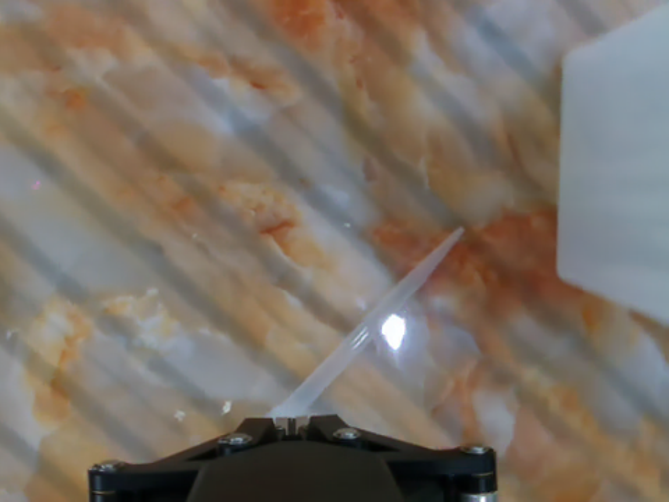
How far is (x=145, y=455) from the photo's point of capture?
1.082ft

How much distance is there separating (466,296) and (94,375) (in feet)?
0.66

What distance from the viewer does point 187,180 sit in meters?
0.32

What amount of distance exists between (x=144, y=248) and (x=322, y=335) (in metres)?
0.10

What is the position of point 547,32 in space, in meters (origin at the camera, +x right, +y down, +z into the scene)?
(0.108, -0.111, 0.330)

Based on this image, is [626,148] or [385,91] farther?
[385,91]

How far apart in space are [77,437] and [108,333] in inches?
2.28

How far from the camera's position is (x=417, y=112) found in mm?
327

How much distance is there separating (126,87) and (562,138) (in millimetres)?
223

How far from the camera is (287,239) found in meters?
0.33

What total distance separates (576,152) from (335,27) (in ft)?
0.44

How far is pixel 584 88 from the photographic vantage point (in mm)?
310

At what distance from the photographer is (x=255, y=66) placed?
0.32 meters

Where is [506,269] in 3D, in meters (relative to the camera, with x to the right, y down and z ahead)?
(0.091, 0.010, 0.342)

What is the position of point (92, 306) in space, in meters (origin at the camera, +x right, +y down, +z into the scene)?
(-0.124, 0.028, 0.318)

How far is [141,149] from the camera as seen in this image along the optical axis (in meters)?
0.31

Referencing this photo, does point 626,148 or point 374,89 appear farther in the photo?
point 374,89

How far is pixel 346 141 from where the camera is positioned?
325 millimetres

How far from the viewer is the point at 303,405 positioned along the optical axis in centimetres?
33.7

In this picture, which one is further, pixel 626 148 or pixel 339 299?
pixel 339 299

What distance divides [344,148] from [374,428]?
151 mm
